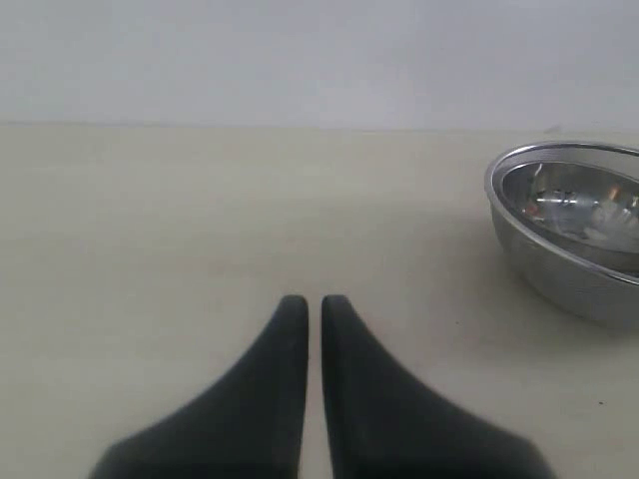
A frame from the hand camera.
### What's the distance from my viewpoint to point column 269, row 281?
15.1 inches

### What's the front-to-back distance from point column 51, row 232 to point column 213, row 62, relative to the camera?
7.0 inches

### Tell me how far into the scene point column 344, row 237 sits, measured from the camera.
17.4 inches

